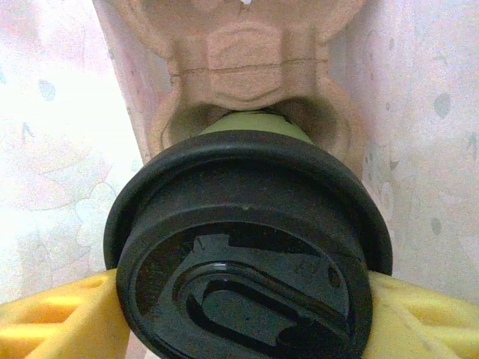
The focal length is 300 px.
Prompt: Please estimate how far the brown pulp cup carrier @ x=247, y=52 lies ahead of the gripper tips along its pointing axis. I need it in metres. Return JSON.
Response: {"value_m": 0.071}

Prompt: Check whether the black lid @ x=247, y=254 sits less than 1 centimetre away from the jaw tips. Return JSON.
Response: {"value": false}

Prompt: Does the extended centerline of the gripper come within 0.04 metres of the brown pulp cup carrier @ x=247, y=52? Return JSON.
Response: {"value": false}

